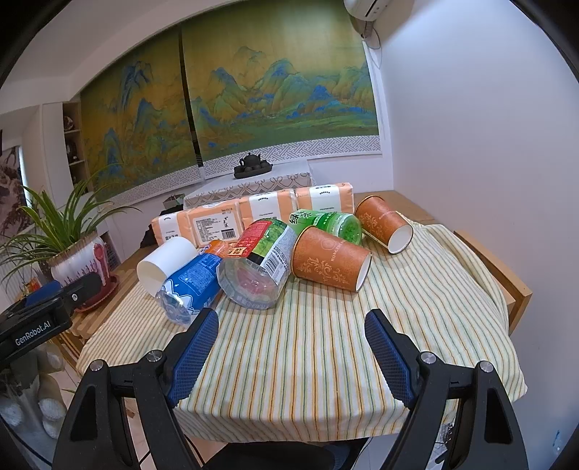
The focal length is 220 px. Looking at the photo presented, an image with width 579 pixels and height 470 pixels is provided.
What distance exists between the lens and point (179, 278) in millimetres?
237

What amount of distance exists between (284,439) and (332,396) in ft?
0.237

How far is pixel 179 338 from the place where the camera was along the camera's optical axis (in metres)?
0.079

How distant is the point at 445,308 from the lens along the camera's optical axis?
198 millimetres

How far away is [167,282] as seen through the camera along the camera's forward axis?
22.9cm

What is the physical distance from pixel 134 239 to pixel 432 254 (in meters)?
2.654

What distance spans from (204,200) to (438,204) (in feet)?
4.363

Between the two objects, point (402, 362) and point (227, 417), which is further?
point (227, 417)

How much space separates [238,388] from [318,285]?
17.0 cm

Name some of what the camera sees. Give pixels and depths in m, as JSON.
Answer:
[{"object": "green bottle", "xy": [328, 222], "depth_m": 0.327}]

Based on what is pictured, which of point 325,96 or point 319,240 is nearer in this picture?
point 319,240

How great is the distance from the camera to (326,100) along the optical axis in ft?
4.740

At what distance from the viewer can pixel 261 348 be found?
0.213 m

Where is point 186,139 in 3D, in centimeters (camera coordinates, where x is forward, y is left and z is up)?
(158.6, 88.5, 94.7)

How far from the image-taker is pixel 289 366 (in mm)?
189

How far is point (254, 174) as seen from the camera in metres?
1.256

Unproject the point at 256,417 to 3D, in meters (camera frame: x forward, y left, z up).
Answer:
(0.145, 0.028, -0.139)

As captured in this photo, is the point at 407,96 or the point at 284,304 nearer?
the point at 284,304
